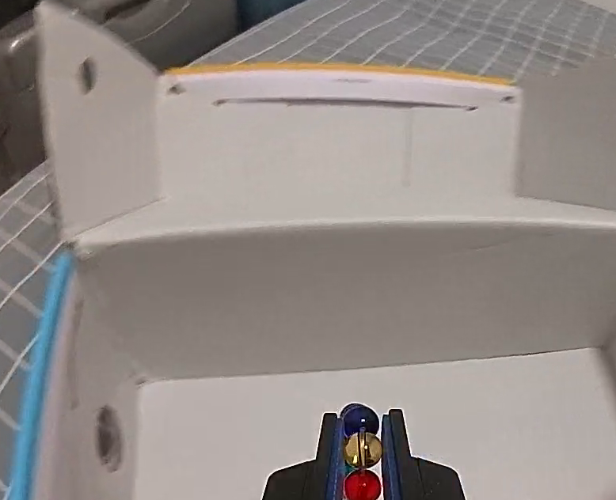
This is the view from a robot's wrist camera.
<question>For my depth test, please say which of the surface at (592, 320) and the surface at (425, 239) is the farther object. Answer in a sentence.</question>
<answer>Comparing the surface at (592, 320) with the surface at (425, 239), the object at greater depth is the surface at (592, 320).</answer>
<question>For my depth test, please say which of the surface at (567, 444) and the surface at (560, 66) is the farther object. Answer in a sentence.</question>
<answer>Comparing the surface at (567, 444) with the surface at (560, 66), the object at greater depth is the surface at (560, 66).</answer>
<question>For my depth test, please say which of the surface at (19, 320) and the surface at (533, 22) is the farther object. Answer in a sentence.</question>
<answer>Comparing the surface at (19, 320) with the surface at (533, 22), the object at greater depth is the surface at (533, 22).</answer>
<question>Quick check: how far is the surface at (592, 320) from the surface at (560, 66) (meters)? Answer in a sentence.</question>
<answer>The 3D distance between the surface at (592, 320) and the surface at (560, 66) comes to 0.619 m.</answer>
